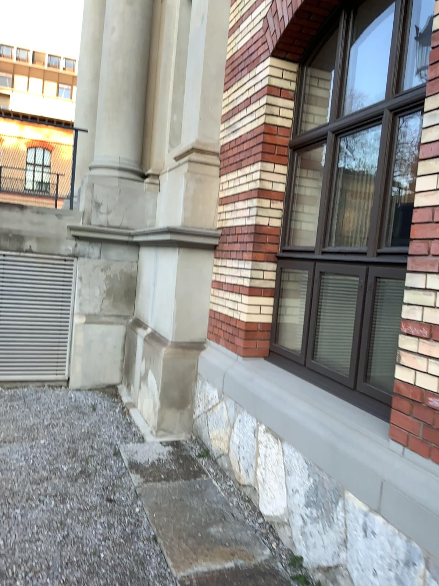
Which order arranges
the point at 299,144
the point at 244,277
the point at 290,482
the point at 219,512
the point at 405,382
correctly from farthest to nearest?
1. the point at 244,277
2. the point at 299,144
3. the point at 219,512
4. the point at 290,482
5. the point at 405,382

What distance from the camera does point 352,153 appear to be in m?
4.30

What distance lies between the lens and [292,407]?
113 inches

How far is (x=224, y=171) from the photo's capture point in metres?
4.39

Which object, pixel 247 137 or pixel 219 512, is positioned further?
pixel 247 137

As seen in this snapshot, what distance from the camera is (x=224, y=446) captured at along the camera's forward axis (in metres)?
3.74

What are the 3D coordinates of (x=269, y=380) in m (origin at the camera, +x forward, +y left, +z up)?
(3.31, -0.35, -0.63)

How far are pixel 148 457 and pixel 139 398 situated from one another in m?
0.99

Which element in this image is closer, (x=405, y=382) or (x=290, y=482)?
(x=405, y=382)

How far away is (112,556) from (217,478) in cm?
110

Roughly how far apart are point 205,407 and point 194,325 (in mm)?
851

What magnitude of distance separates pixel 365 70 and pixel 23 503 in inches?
180

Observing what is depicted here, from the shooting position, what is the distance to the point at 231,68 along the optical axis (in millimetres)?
4480

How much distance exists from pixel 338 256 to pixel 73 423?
2927 mm

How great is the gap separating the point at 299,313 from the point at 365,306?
1.24m

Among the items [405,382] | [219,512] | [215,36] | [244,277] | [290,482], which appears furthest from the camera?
[215,36]

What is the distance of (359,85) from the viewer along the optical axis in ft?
15.1

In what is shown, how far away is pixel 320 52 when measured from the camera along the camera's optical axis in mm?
3570

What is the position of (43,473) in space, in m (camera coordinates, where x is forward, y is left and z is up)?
(3.52, 1.26, -1.35)

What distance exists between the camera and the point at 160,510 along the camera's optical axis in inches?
123

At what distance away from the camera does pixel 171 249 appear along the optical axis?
184 inches

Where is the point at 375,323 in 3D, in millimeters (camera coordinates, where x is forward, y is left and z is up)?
(2854, -916, -212)

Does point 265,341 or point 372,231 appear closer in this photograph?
point 372,231
